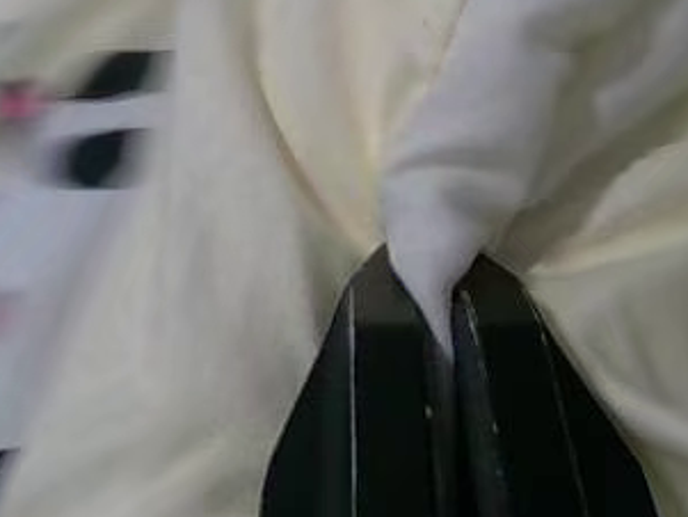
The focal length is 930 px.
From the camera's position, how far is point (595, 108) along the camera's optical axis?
0.114m

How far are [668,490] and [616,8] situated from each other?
0.058 metres

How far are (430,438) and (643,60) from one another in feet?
0.206

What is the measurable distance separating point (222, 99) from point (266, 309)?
3.8 cm

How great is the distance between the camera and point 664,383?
4.08 inches

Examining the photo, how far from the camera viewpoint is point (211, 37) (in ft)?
0.468

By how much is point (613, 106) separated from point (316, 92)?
3.9 centimetres

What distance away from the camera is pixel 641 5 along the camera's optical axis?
11.6 cm

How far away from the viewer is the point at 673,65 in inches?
4.67

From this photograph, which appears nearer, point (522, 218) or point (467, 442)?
point (467, 442)

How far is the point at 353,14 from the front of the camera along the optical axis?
0.127 metres

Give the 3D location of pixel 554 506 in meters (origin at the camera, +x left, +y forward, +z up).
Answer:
(-0.016, 0.073, -0.019)

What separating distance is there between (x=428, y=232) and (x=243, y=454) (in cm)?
3.1

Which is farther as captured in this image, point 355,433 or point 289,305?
point 289,305

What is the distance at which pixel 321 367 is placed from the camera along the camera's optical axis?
8.6 centimetres

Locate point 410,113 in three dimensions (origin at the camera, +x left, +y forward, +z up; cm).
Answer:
(-0.8, 11.1, 1.8)

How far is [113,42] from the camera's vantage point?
0.235 m

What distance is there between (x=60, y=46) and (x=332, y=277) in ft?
0.519

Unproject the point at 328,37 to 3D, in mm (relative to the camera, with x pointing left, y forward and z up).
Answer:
(2, 128, 31)

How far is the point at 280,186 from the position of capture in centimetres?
11.9
